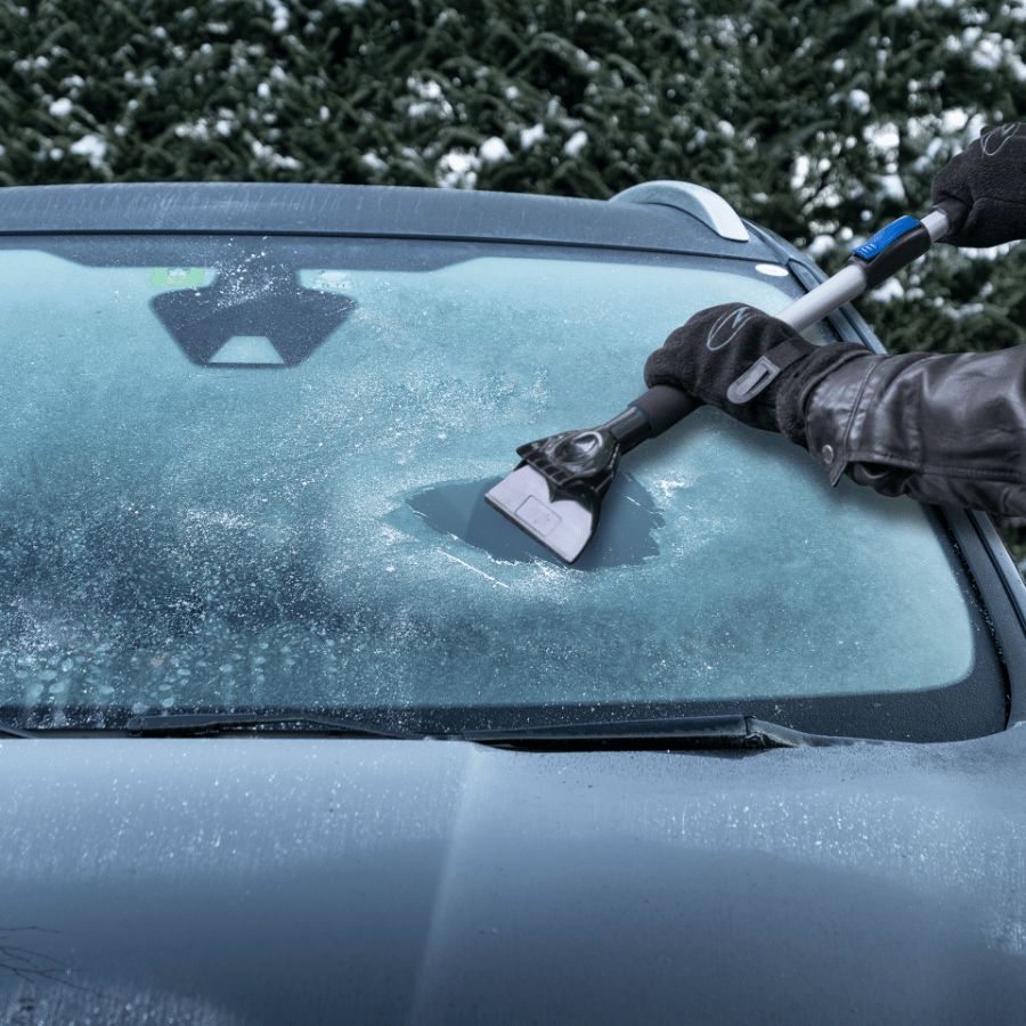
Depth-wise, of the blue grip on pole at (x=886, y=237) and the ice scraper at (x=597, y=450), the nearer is the ice scraper.
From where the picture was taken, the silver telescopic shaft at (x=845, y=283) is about 6 feet away.
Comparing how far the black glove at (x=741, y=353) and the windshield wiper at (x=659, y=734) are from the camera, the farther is the black glove.
